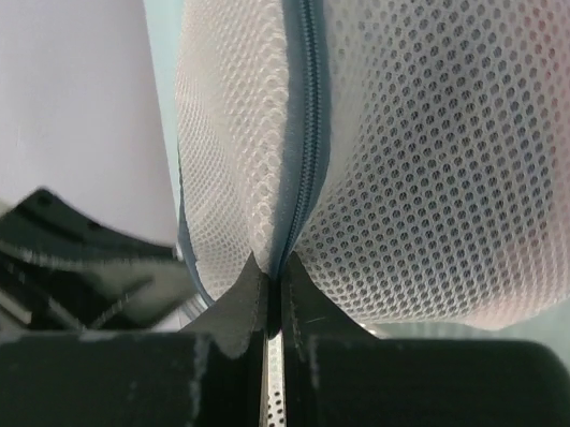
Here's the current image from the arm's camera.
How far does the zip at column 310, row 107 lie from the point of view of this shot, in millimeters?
117
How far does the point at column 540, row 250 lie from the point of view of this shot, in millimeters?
140
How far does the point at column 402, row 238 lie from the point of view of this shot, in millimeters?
137
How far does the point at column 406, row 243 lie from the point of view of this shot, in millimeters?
136
